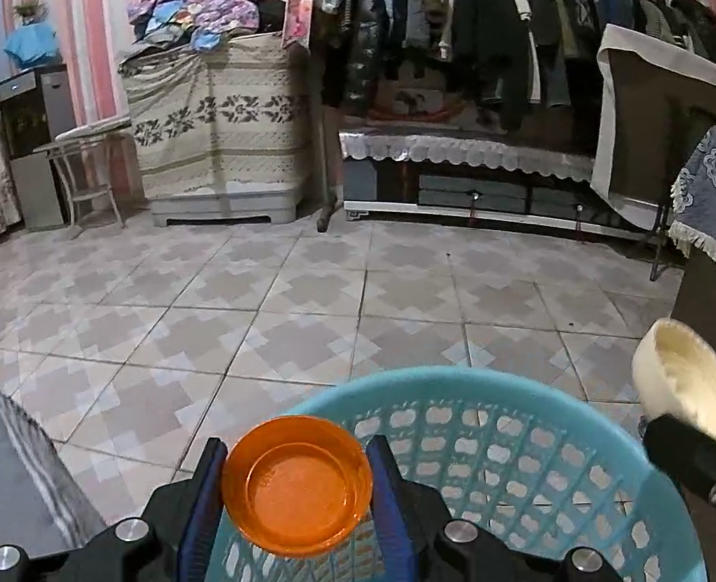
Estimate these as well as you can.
**How far off is the surface at (291, 121) from whoever took this picture? Use centimetres. Roughly is fine. Reply in plain English.**
Approximately 176 cm.

**From the camera, how far is the surface at (523, 444)? Use centimetres. Roughly is fine. Reply in plain English.**
It's about 25 cm away.

**In this picture, how far from the camera is the surface at (148, 378)? Use centimetres. Roughly is fine. Reply in plain English.**
Approximately 99 cm.

**Depth of the surface at (620, 93) from the viewer? Use centimetres. Roughly is fine. Reply in plain English.**
Around 135 cm.

**Looking at this photo, would you say the surface at (518, 521) is nearer to the camera than the surface at (295, 279)? True or false?**
true

**How far into the scene is the surface at (634, 262), counting from the camera? Use centimetres. Roughly is fine. Reply in plain English.**
Somewhere near 171 cm.

